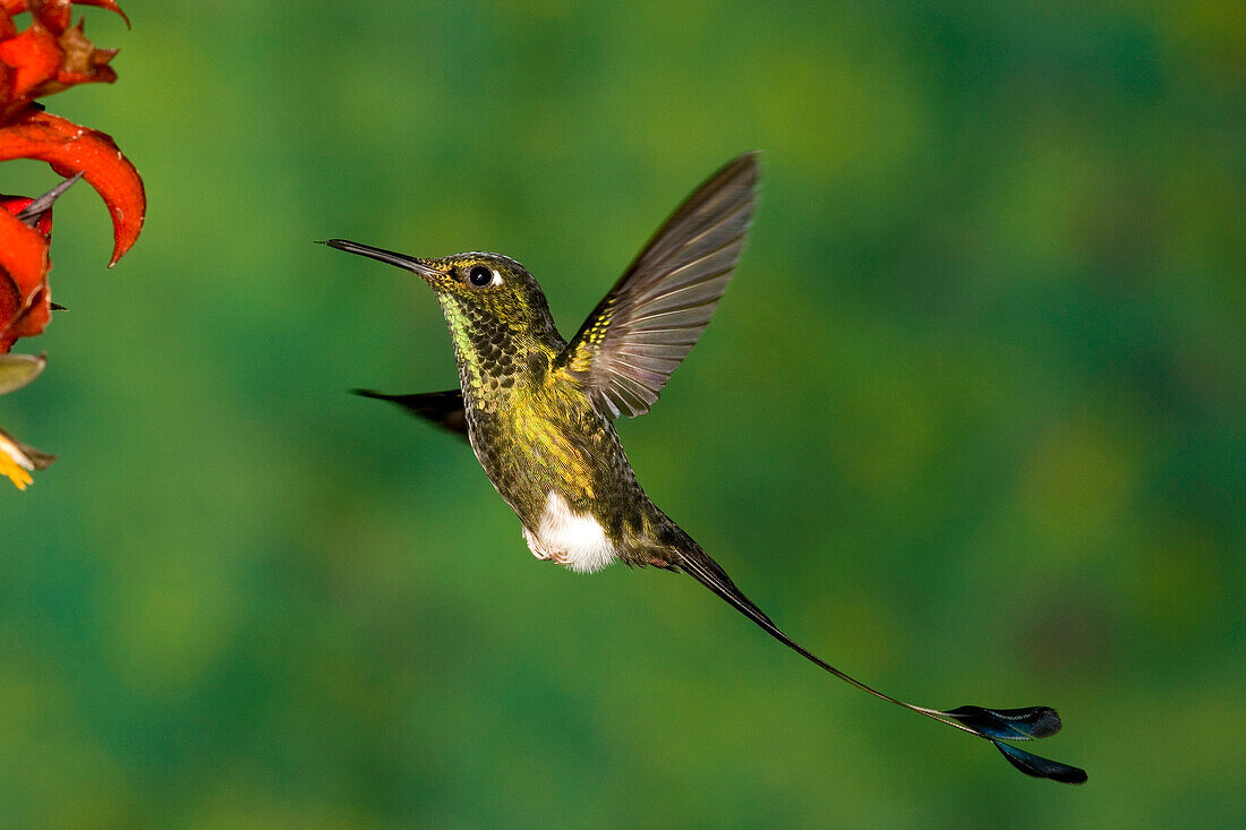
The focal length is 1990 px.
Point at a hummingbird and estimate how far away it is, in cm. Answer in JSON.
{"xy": [598, 383], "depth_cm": 25.5}
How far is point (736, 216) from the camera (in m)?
0.216
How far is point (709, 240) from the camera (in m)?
0.224
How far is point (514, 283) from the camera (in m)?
0.239
